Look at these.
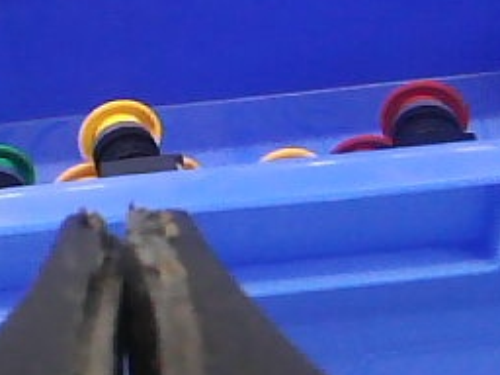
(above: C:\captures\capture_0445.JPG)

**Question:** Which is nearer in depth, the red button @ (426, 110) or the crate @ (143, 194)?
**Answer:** The crate.

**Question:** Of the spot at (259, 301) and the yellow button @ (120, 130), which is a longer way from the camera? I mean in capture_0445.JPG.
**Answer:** The yellow button @ (120, 130).

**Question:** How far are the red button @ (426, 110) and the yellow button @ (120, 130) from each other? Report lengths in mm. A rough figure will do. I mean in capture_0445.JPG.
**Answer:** 136 mm.

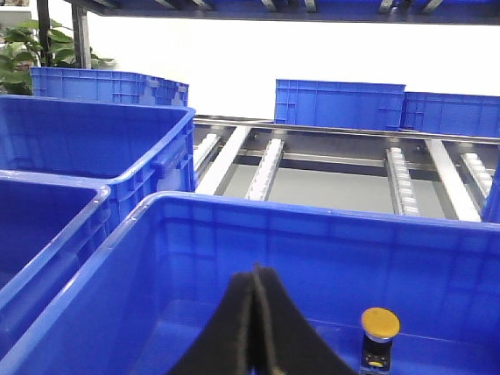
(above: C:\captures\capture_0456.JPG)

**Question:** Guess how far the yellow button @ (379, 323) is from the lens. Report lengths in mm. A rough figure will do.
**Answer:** 445 mm.

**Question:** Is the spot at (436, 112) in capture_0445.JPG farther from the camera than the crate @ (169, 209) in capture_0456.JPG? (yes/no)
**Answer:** No.

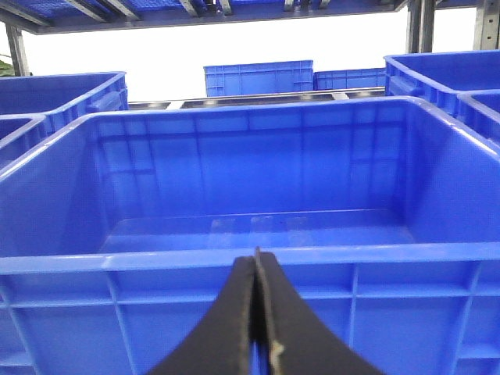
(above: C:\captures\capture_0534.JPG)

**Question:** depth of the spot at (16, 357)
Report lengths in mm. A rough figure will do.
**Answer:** 245 mm.

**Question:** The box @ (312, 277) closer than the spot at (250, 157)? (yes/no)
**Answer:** Yes.

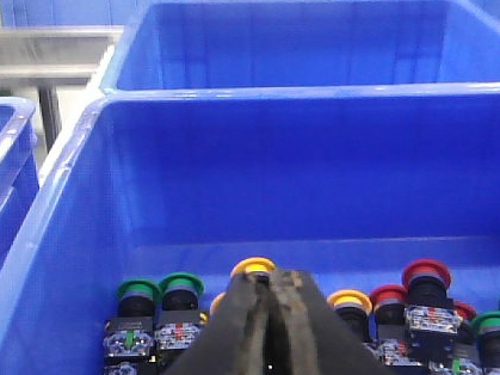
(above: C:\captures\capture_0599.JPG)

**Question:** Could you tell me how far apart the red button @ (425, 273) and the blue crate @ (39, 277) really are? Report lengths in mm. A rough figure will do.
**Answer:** 288 mm.

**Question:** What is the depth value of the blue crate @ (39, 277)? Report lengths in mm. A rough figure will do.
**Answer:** 330 mm.

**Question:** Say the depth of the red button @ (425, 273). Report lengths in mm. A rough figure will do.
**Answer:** 461 mm.

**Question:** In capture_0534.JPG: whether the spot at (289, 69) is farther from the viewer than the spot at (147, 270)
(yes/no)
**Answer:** Yes.

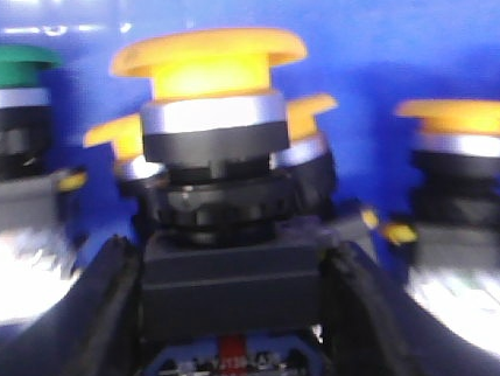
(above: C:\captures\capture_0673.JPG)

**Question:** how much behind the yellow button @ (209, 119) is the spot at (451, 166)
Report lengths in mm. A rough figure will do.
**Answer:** 62 mm.

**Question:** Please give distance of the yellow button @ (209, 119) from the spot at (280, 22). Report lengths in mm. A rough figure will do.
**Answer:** 97 mm.

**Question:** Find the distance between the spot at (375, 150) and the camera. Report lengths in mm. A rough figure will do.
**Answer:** 195 mm.

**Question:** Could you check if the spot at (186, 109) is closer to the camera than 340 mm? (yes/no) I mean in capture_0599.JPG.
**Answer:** No.

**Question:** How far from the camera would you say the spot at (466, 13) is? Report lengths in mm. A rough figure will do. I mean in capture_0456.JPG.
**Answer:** 1816 mm.

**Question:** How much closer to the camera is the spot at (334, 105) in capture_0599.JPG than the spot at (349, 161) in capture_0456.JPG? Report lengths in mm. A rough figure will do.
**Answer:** 629 mm.

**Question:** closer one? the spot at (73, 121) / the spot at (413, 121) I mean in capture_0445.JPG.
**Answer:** The spot at (413, 121).

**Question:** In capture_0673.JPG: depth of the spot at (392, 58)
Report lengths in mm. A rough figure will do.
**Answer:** 194 mm.

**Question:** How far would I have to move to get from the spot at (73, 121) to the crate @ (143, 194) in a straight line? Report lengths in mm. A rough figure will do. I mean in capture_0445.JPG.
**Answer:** 335 mm.

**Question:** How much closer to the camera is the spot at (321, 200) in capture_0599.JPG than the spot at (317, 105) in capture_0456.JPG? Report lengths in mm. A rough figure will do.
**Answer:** 908 mm.

